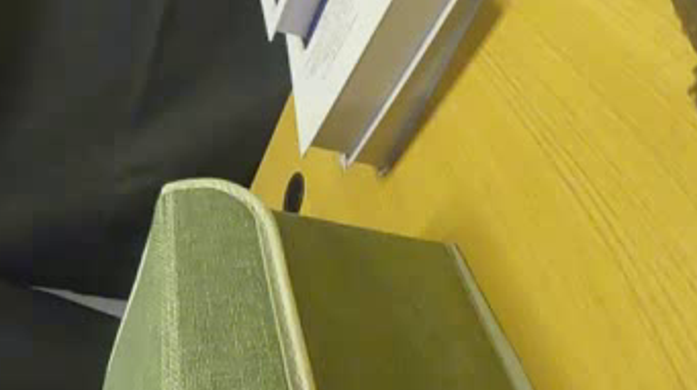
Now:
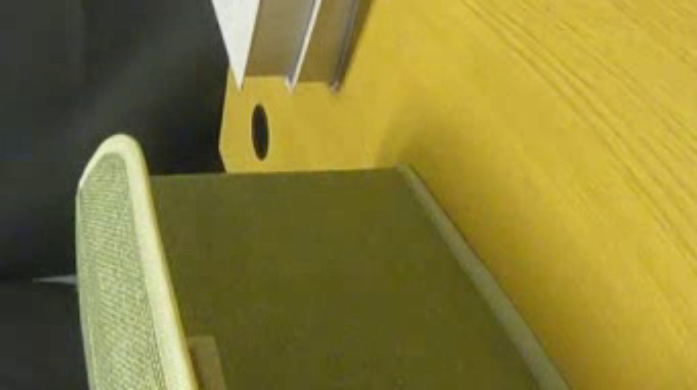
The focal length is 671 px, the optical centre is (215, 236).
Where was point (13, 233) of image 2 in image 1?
[22, 238]
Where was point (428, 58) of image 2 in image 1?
[479, 164]
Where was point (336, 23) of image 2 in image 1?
[402, 116]
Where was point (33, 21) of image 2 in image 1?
[107, 42]
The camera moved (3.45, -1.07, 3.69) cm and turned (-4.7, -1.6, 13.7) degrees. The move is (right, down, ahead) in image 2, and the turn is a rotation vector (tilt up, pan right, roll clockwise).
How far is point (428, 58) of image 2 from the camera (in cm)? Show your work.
In image 1: (479, 164)
Lens distortion: too large to triangulate
Depth ≈ 31.7 cm
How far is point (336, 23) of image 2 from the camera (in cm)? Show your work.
In image 1: (402, 116)
Lens distortion: too large to triangulate
Depth ≈ 37.7 cm
